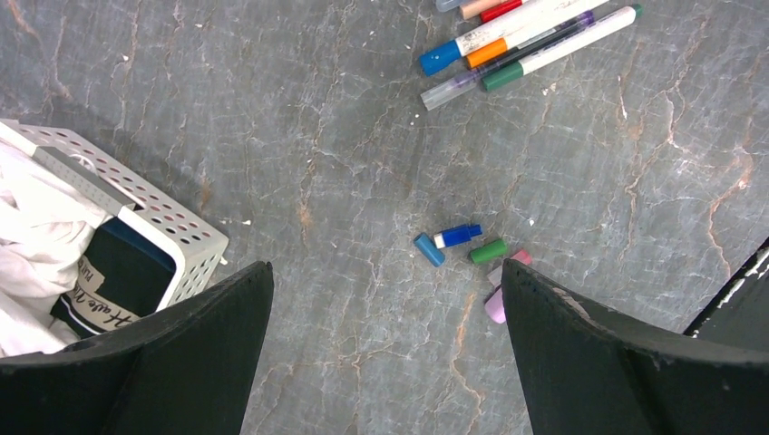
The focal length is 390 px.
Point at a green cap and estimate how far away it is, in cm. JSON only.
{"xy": [495, 81], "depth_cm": 30.7}
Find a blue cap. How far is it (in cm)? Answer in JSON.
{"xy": [423, 242], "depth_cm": 34.2}
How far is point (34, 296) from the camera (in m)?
0.31
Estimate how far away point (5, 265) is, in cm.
29.8
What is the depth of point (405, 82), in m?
0.33
